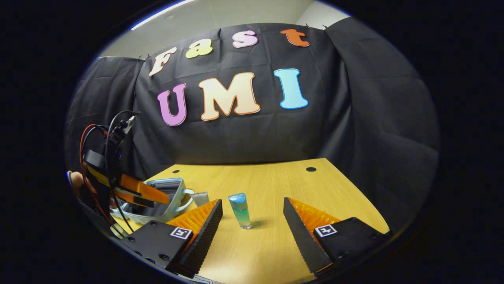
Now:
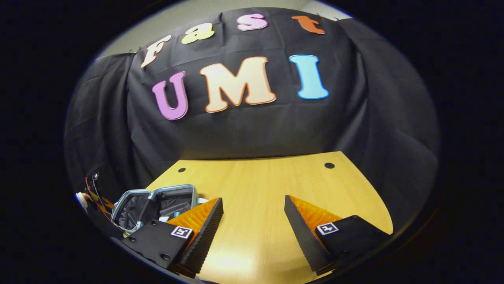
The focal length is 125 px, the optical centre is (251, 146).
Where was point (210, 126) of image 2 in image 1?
[204, 133]
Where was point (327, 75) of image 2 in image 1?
[307, 86]
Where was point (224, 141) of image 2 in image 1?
[215, 147]
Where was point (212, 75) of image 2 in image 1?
[207, 88]
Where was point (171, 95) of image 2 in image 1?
[173, 104]
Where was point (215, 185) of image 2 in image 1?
[202, 183]
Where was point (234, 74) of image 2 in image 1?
[226, 88]
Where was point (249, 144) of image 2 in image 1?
[237, 150]
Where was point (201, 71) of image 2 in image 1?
[200, 85]
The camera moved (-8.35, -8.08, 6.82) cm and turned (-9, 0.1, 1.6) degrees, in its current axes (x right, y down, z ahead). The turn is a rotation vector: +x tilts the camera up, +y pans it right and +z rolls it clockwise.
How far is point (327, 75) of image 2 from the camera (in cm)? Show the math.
In image 1: (307, 86)
Lens distortion: too large to triangulate
Estimated depth: about 49.6 cm
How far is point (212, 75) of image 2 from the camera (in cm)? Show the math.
In image 1: (207, 88)
Lens distortion: too large to triangulate
Estimated depth: about 56.6 cm
